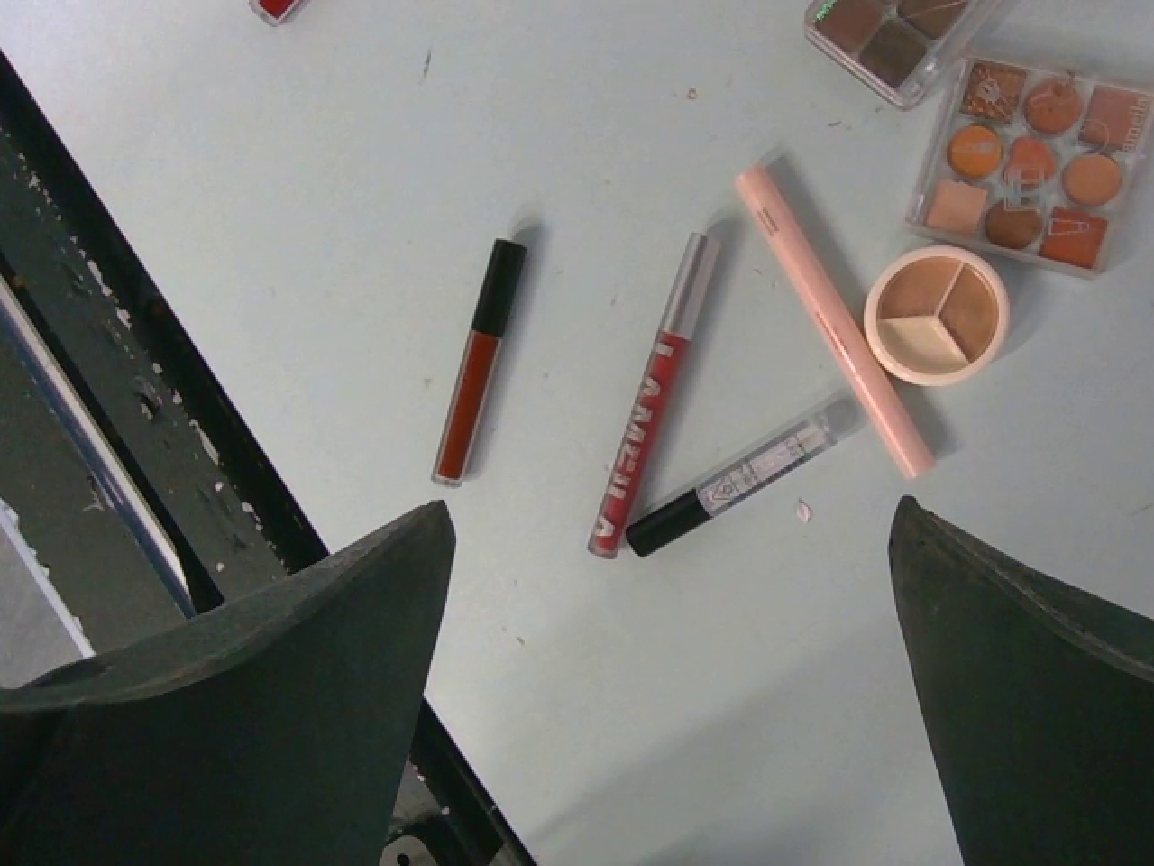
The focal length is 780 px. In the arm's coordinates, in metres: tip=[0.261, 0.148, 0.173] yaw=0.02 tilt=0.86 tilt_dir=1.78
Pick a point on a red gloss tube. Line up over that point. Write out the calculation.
Red gloss tube: at (677, 329)
Spot straight below the gripper: (755, 458)
Gap right in the image: about -0.029 m
Gap up in the image: about 0.050 m
Image right, in the arm's axes = (cos(yaw), sin(yaw)) = (cos(0.02), sin(0.02)) = (1.000, 0.020)
Image up, in the arm's axes = (-sin(yaw), cos(yaw)) = (-0.020, 1.000)
Move = gap right * image right + gap up * image up = -0.029 * (1.000, 0.020) + 0.050 * (-0.020, 1.000) = (-0.030, 0.049) m
Goal = tip + move = (0.261, 0.148) + (-0.030, 0.049) = (0.231, 0.197) m
Distance to move = sqrt((-0.030)^2 + 0.049^2) = 0.057 m
Lined up to begin with (within 0.02 m)? 0.057 >= 0.02, so no
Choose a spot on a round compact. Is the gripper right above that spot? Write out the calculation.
Round compact: at (936, 305)
Spot straight below the gripper: (755, 458)
Gap right in the image: about 0.065 m
Gap up in the image: about 0.056 m
Image right, in the arm's axes = (cos(yaw), sin(yaw)) = (cos(0.02), sin(0.02)) = (1.000, 0.020)
Image up, in the arm's axes = (-sin(yaw), cos(yaw)) = (-0.020, 1.000)
Move = gap right * image right + gap up * image up = 0.065 * (1.000, 0.020) + 0.056 * (-0.020, 1.000) = (0.064, 0.057) m
Goal = tip + move = (0.261, 0.148) + (0.064, 0.057) = (0.325, 0.205) m
Distance to move = sqrt(0.064^2 + 0.057^2) = 0.086 m
Lined up (within 0.02 m)? 0.086 >= 0.02, so no
